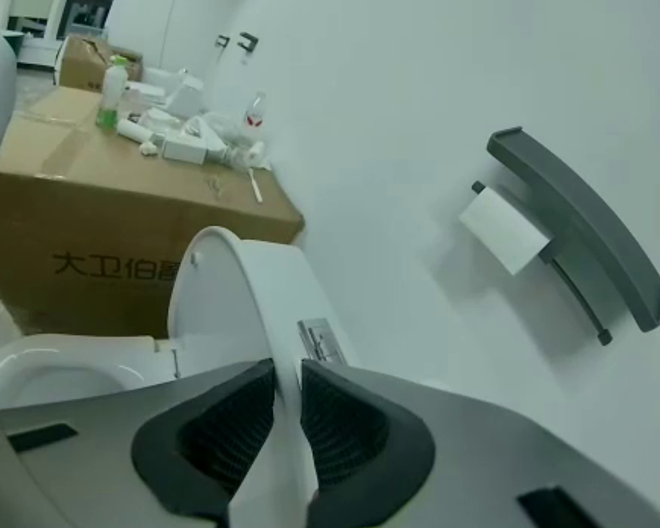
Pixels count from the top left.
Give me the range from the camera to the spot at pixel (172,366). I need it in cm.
35.6 cm
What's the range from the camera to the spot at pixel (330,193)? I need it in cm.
55.6 cm
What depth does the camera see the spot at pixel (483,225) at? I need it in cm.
27.1 cm
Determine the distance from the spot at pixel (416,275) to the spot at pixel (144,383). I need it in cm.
52.9 cm
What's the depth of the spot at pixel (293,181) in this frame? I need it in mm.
661 mm
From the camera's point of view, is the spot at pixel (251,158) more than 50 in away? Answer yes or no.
no
